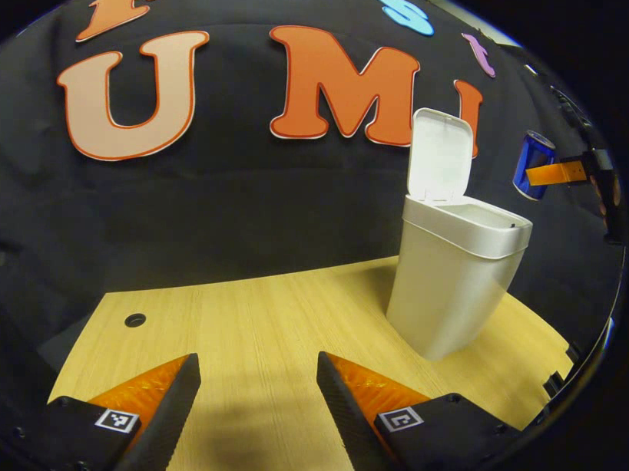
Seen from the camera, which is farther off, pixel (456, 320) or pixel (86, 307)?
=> pixel (86, 307)
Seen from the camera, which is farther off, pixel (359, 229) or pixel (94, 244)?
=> pixel (359, 229)
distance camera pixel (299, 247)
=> 55.3 centimetres
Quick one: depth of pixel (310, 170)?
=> 48.3 centimetres
